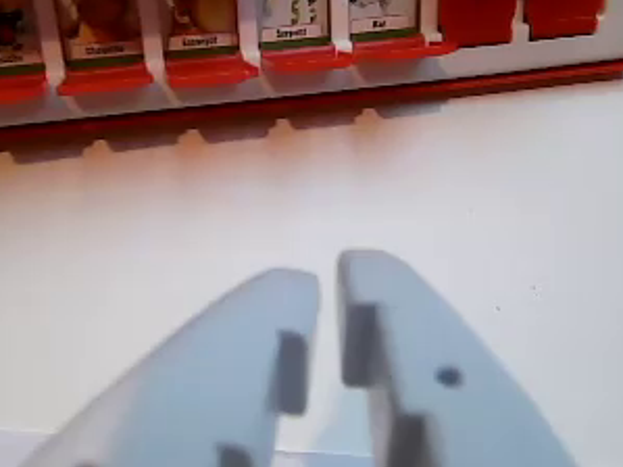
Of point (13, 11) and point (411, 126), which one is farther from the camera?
Point (411, 126).
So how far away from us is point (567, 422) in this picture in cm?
22.4 cm.
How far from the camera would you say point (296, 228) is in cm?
23.8 cm.
